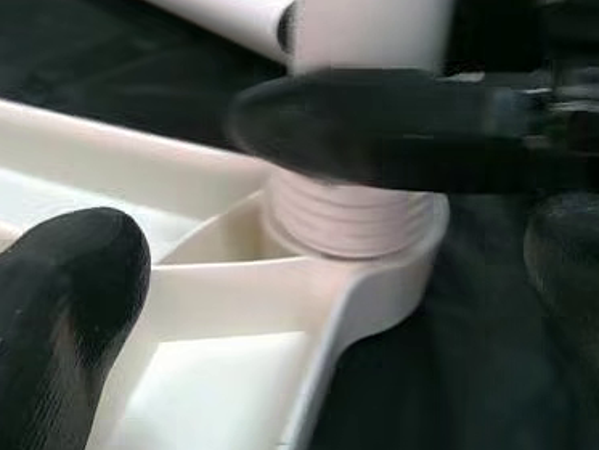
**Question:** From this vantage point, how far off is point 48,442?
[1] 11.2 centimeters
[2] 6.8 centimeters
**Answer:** 2

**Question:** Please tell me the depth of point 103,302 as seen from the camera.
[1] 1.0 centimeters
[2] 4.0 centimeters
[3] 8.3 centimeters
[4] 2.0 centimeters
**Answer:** 3

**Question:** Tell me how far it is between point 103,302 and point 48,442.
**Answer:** 2.0 centimeters

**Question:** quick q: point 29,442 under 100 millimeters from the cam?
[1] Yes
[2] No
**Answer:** 1

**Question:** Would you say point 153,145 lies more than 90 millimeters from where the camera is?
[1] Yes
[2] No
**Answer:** 1

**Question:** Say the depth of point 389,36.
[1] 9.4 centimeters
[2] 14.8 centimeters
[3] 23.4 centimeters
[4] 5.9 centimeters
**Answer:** 2

